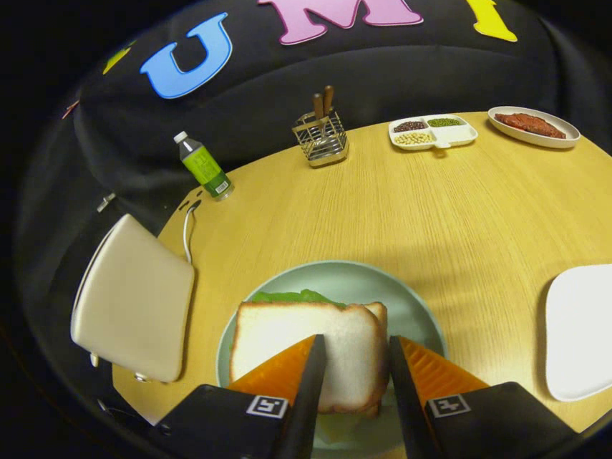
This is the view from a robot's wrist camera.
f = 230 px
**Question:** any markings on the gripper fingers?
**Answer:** Yes, each finger has a black and white square tag that looks like a fiducial marker.

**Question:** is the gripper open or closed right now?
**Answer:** It's partly open, with its two fingers apart around the bread.

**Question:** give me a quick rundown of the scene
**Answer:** A gripper is reaching over a round plate holding a sandwich on a wooden table. A toaster-like white appliance, a bottle, a wire utensil holder and some dishes of food sit around it. Behind the table is a black curtain with big colorful letters on it.

**Question:** Point column 202, row 279 and the green bottle located at column 205, row 166: which one is nearer to the camera?
**Answer:** Point column 202, row 279.

**Question:** Of the two, point column 504, row 212 and point column 300, row 406, which is closest to the camera?
**Answer:** Point column 300, row 406.

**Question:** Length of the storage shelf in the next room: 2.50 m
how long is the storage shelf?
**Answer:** 2.50 m

**Question:** the depth at the pale green plate located at column 355, row 276?
**Answer:** 19.6 cm.

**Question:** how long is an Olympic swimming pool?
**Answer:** An Olympic swimming pool is 50 meters long.

**Question:** Who's farther from the camera here, point column 436, row 97 or point column 511, row 205?
**Answer:** Point column 436, row 97.

